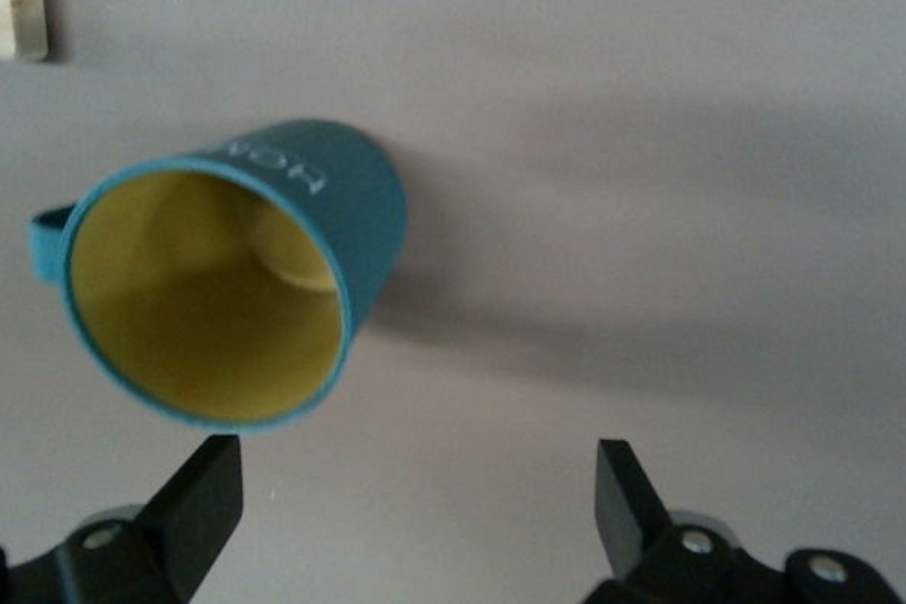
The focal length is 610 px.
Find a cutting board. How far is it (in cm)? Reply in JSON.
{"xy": [2, 24], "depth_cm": 22.5}
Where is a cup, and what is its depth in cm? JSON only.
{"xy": [218, 271], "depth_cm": 23.4}
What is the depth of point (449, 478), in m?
0.285
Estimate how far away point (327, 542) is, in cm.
30.6
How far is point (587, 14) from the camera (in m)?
0.216
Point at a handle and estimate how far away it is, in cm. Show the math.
Location: (47, 224)
Opposite edges: (38, 277), (53, 208)
Span in the image = sqrt((53 - 38)^2 + (277 - 208)^2) = 71 px
Physical span ≈ 2.3 cm
Depth = focal length * physical span / span in the image = 610 * 2.3 / 71 = 19.8 cm
